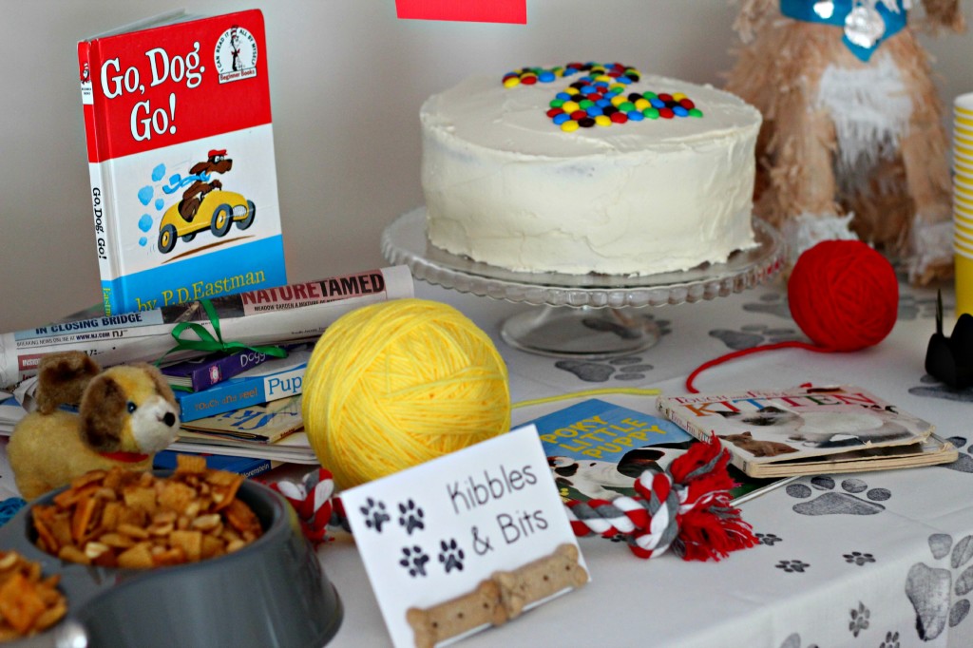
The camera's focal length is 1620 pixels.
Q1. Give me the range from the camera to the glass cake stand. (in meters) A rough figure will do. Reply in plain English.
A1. Approximately 1.2 meters.

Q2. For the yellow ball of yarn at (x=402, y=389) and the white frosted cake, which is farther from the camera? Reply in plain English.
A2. The white frosted cake is further away.

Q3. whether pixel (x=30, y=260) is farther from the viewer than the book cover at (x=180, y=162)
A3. yes

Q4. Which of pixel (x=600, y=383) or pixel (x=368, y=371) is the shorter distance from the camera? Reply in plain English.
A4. Pixel (x=368, y=371) is closer.

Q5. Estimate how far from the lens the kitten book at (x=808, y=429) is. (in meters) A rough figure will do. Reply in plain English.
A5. Roughly 1.2 meters.

